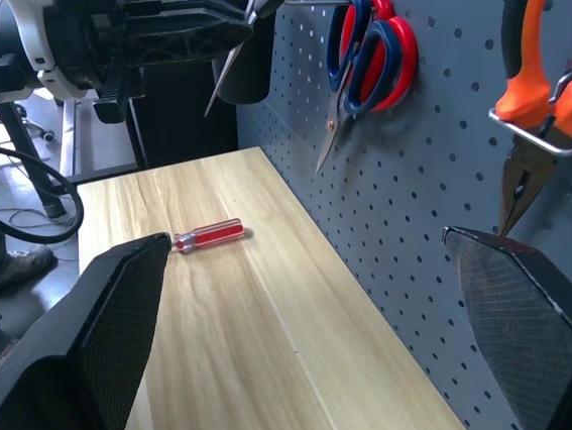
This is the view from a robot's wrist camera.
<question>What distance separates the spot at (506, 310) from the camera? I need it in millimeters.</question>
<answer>Close to 79mm.</answer>
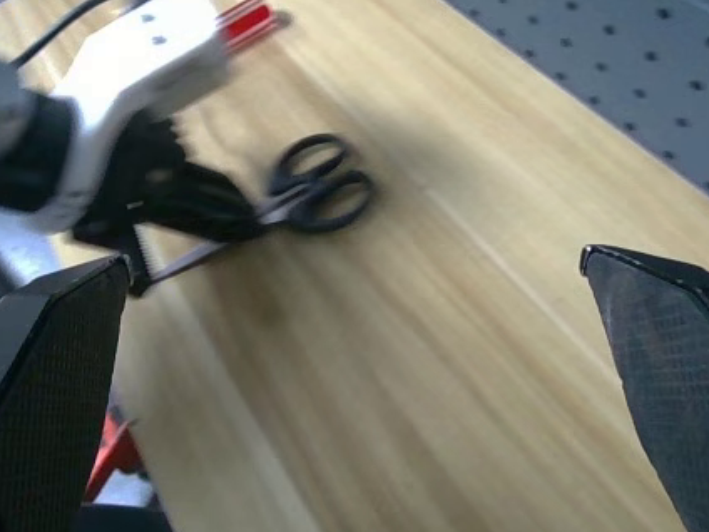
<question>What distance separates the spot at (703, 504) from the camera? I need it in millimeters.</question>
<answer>Close to 81mm.</answer>
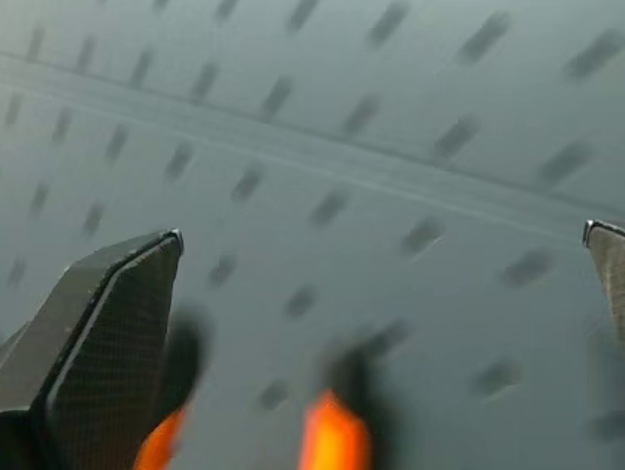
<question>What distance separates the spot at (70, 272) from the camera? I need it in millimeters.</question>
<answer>Close to 80mm.</answer>
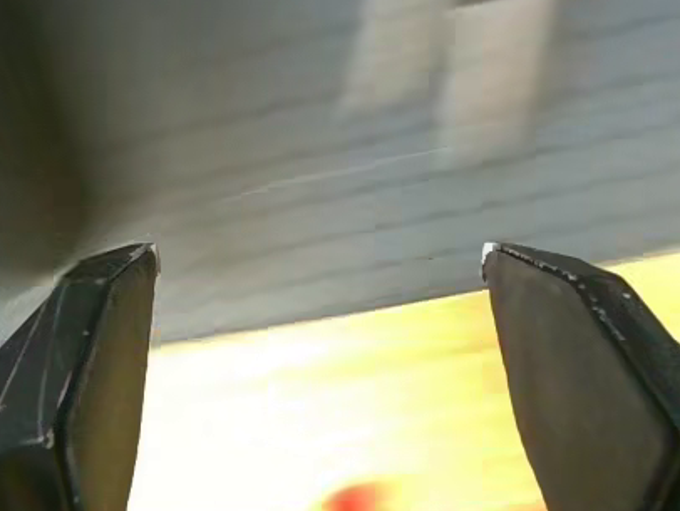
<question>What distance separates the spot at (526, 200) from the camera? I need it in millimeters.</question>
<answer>Close to 281mm.</answer>
